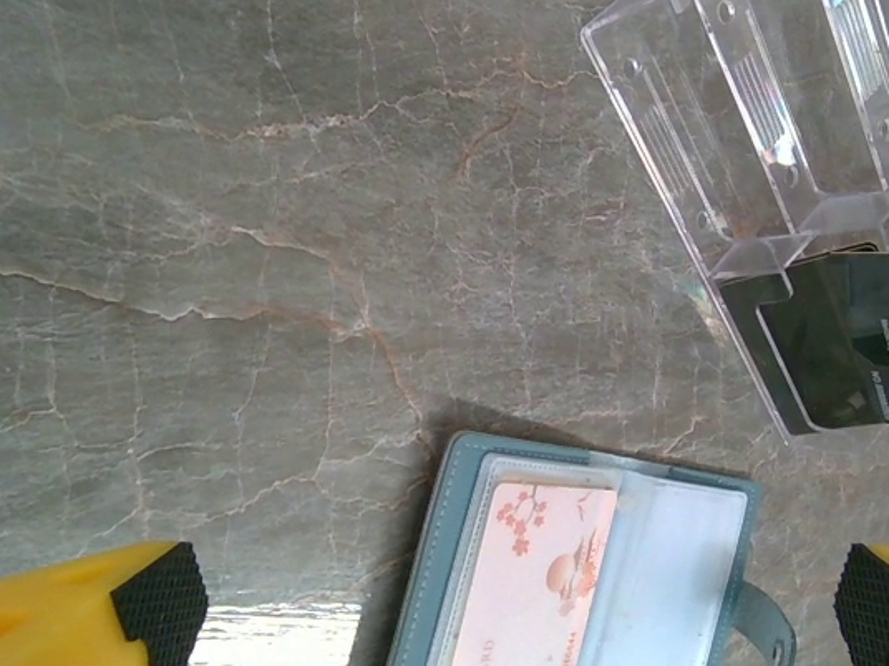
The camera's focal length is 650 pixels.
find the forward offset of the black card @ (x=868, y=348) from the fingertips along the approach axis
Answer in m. 0.140
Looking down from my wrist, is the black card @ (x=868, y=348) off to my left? no
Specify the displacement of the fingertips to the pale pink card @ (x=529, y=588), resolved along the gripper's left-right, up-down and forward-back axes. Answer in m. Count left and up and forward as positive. (-0.003, -0.087, 0.078)
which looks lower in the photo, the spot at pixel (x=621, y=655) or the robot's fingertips the spot at pixel (x=621, y=655)
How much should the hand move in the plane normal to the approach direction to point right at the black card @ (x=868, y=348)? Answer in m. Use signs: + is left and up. (-0.125, -0.035)
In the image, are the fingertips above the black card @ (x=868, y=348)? no
